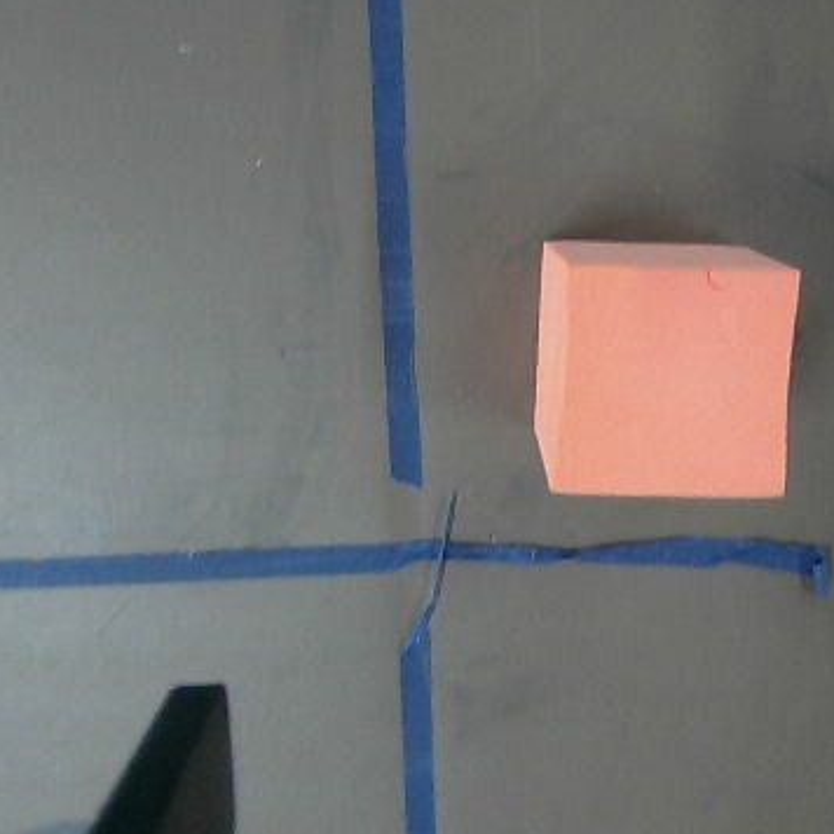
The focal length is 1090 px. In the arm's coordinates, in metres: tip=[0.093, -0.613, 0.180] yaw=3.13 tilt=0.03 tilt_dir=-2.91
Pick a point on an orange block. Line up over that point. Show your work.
Orange block: at (664, 354)
Spot straight below the gripper: (500, 443)
Error right in the picture ~ 0.040 m
Error up in the picture ~ 0.035 m
Picture right, in the arm's axes = (cos(yaw), sin(yaw)) = (cos(3.13), sin(3.13)) = (-1.000, 0.012)
Picture up, in the arm's axes = (-sin(yaw), cos(yaw)) = (-0.012, -1.000)
Move = error right * picture right + error up * picture up = 0.040 * (-1.000, 0.012) + 0.035 * (-0.012, -1.000) = (-0.040, -0.035) m
New position = tip + move = (0.093, -0.613) + (-0.040, -0.035) = (0.053, -0.648) m
Distance to move = sqrt((-0.040)**2 + (-0.035)**2) = 0.053 m
Lined up already (within 0.02 m)? 0.053 >= 0.02, so no
